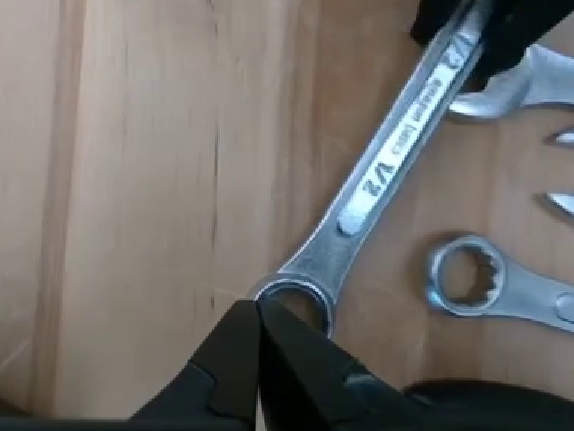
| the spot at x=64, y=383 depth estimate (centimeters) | 10.6 |
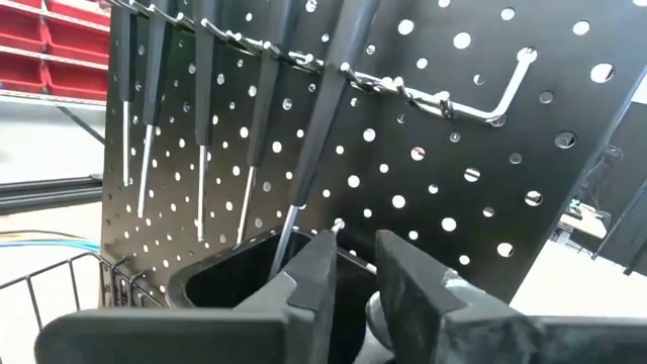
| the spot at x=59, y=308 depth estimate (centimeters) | 37.1 |
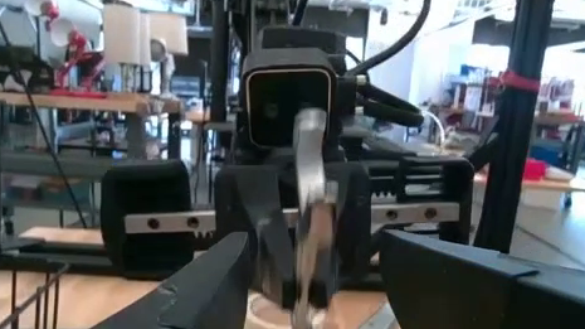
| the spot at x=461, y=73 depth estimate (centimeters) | 453.7 |
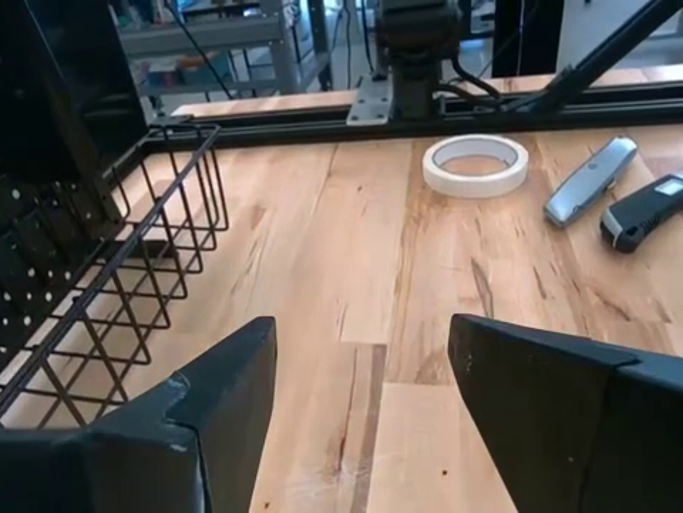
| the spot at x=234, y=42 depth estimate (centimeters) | 191.3 |
